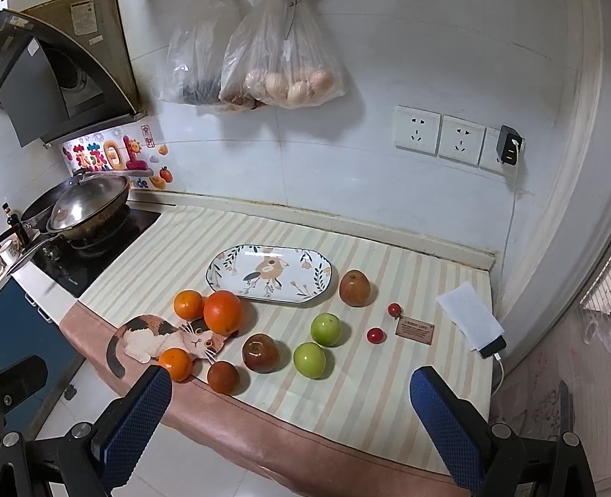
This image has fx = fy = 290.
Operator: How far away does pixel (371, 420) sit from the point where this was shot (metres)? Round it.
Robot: about 0.39 m
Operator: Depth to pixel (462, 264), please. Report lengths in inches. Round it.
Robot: about 26 in
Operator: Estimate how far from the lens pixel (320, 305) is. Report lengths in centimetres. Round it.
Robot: about 58 cm
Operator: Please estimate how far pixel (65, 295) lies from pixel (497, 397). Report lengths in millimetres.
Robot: about 1287 mm
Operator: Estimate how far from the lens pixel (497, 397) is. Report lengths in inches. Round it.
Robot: about 24 in
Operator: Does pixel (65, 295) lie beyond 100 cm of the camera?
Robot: no
